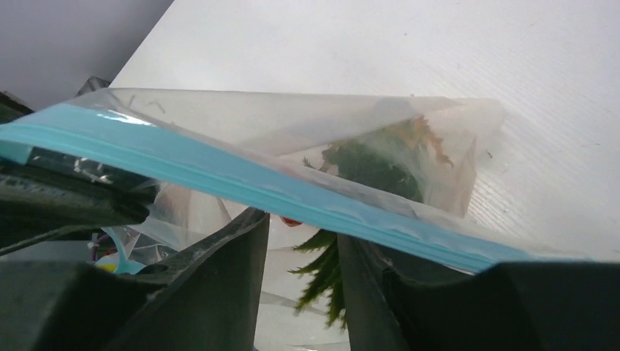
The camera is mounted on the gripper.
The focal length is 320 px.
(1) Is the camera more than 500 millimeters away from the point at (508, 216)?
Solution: nope
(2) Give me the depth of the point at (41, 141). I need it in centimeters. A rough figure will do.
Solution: approx. 7 centimeters
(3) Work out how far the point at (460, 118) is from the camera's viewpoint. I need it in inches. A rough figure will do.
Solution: approx. 11 inches
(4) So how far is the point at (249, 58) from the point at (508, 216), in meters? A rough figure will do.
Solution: approx. 0.34 meters
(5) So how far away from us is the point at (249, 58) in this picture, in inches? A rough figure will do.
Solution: approx. 16 inches
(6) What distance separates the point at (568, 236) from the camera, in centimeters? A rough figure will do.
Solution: approx. 24 centimeters
